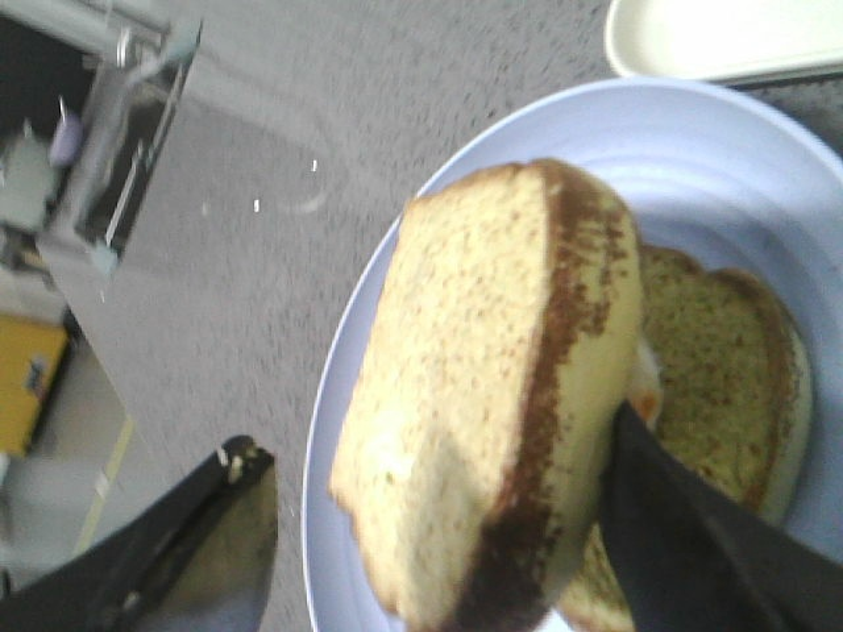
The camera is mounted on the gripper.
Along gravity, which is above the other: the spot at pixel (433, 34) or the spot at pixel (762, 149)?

The spot at pixel (762, 149).

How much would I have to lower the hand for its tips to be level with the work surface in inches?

3.7 in.

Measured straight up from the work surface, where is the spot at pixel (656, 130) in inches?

0.9 in.

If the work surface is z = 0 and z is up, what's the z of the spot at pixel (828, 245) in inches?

0.7 in.

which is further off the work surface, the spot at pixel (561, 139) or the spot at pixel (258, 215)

The spot at pixel (561, 139).

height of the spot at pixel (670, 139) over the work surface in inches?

0.8 in.

